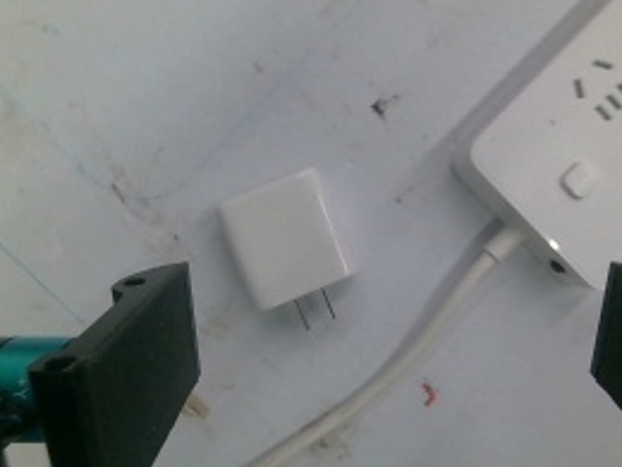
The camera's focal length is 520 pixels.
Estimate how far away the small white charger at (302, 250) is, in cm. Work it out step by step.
Physical size ≈ 4.1 cm
Opposite edges: (243, 272), (335, 238)
Apparent size = √((335 − 243)² + (272 − 238)²) = 98 px
Distance from the camera = focal length × physical size ÷ apparent size = 520 × 4.1 ÷ 98 = 21.8 cm
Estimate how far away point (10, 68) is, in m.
0.24
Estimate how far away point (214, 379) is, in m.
0.25
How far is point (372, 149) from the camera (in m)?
0.24
